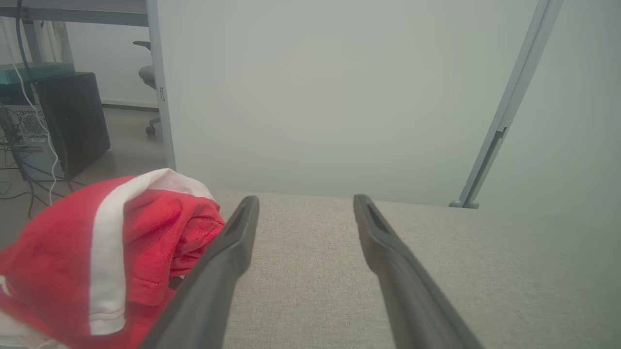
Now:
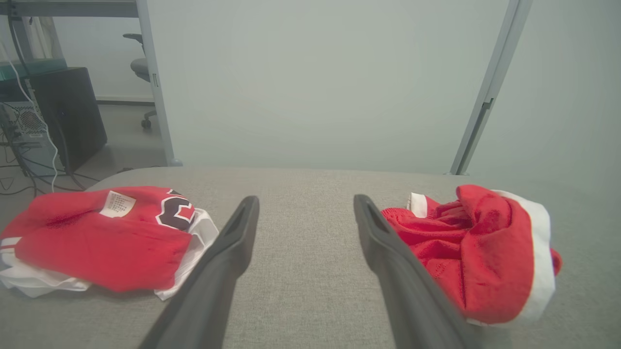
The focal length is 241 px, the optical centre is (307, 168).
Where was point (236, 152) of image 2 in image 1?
[240, 170]
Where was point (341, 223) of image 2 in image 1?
[354, 267]
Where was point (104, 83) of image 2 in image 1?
[112, 89]
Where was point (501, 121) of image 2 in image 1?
[515, 149]
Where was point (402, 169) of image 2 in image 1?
[411, 194]
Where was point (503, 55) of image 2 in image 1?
[519, 82]
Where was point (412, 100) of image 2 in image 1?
[424, 124]
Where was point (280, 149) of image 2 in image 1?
[286, 168]
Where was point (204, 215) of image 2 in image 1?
hidden
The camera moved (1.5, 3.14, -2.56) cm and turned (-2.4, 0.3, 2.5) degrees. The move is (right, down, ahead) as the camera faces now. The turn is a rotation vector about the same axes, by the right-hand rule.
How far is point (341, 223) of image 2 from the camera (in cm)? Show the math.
In image 1: (354, 267)
Lens distortion: small
Corrected for the turn = (354, 267) rotated by (2.4, -0.3, -2.5) degrees = (356, 253)
Disparity in y = 253 - 223 = 30 px
Pixels from centre = 253 - 168 = 85 px
Depth = (focal length * move down - pixels from centre * move ahead) / disparity = (241 * 3.14 - 85 * (-2.56)) / 30 = (756.74 - (-217.6)) / 30 = 974.34 / 30 = 32.5 cm
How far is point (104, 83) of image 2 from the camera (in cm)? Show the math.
In image 1: (112, 89)
Lens distortion: small
Corrected for the turn = (112, 89) rotated by (2.4, -0.3, -2.5) degrees = (104, 86)
Disparity in y = 86 - 83 = 3 px, too small to triangulate
Depth by eye ≈ 219.2 cm
